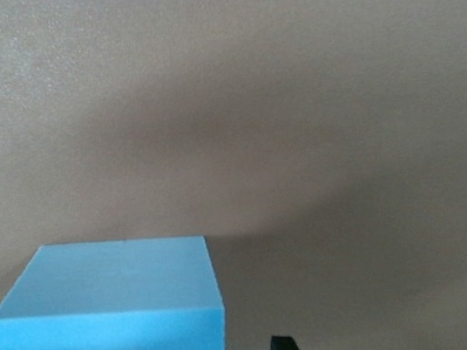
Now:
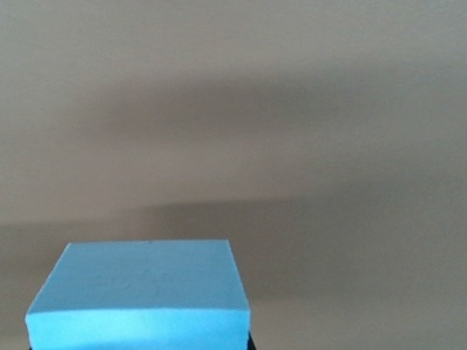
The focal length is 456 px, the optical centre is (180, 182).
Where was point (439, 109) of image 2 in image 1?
out of view
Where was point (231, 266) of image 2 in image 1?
moved
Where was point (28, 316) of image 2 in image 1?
moved
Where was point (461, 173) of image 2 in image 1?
out of view
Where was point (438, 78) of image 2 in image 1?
out of view
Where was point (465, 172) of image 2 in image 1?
out of view
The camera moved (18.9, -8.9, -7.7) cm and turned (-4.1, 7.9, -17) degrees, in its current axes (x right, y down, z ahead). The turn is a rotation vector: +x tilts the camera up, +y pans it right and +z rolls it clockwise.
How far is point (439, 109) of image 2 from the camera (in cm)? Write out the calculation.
Same point in image 1: out of view, so can't triangulate
Depth by eye ~ 25.3 cm
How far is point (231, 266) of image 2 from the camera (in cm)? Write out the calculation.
Same point in image 1: it moved, so can't triangulate
Depth by eye ~ 14.8 cm
